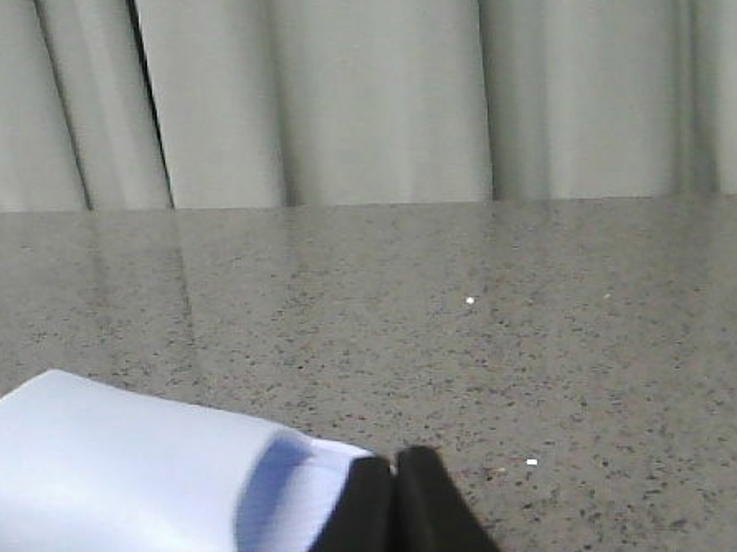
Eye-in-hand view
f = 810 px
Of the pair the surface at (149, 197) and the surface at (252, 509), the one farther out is the surface at (149, 197).
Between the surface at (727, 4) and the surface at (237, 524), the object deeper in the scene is the surface at (727, 4).
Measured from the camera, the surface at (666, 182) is 59.3 centimeters away.
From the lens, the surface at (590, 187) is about 60.1 centimeters away.
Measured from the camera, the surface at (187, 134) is 63.9 centimeters away.
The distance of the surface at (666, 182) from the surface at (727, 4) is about 12.6 centimeters.
